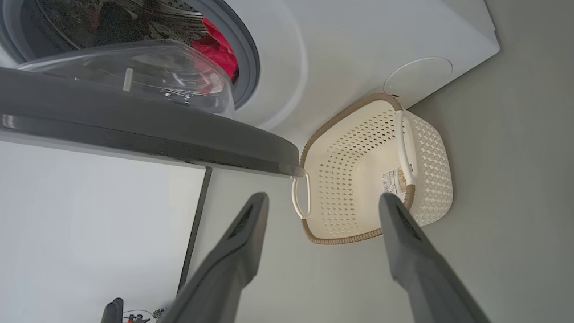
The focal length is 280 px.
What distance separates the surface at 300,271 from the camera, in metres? Roughly 0.792 m.
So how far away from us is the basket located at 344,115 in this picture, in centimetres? Approximately 51.1 cm.
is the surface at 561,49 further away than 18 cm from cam yes
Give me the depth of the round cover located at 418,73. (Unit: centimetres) 42.0 cm or so.
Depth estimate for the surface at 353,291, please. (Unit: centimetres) It's 58.9 cm away.
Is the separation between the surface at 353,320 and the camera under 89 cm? yes
